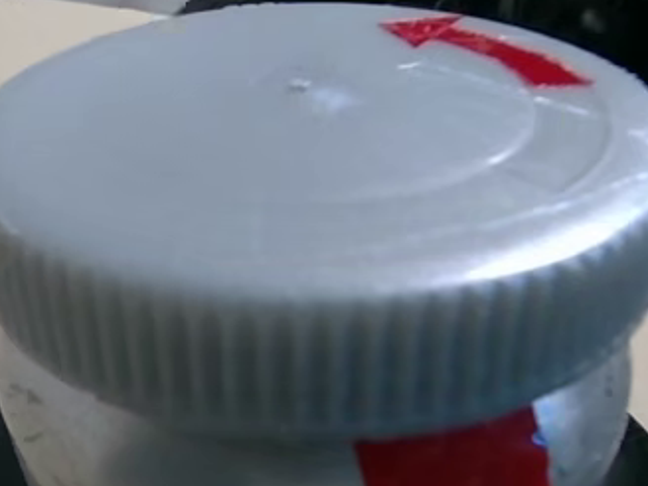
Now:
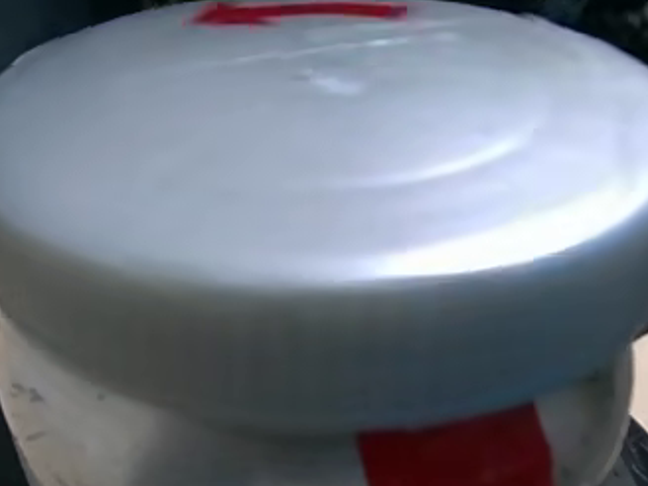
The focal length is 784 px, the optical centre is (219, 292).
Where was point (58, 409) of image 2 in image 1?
on the gripper
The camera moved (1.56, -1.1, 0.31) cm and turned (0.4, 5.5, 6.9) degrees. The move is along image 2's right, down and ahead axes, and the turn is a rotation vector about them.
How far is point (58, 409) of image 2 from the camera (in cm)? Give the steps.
In image 1: it moves with the camera, so can't triangulate
Depth ≈ 6.7 cm
